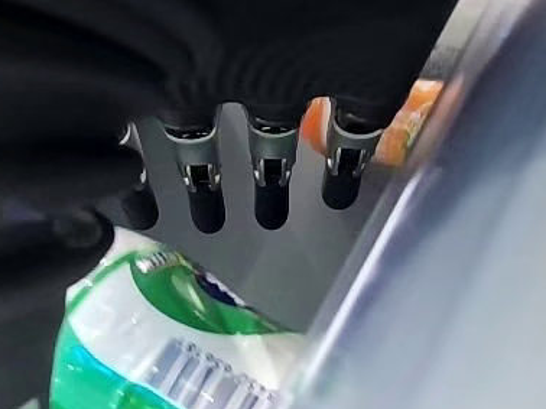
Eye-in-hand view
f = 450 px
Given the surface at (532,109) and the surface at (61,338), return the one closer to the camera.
It looks like the surface at (532,109) is nearer.
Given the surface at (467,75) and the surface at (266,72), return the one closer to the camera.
It looks like the surface at (266,72) is nearer.
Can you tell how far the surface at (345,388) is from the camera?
It's 9.4 cm away.
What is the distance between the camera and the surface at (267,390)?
9.9 cm, roughly.
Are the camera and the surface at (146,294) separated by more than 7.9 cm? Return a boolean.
true
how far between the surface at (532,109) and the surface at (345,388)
Estimated: 6.2 cm.
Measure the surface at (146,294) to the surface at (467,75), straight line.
They're about 8.7 cm apart.
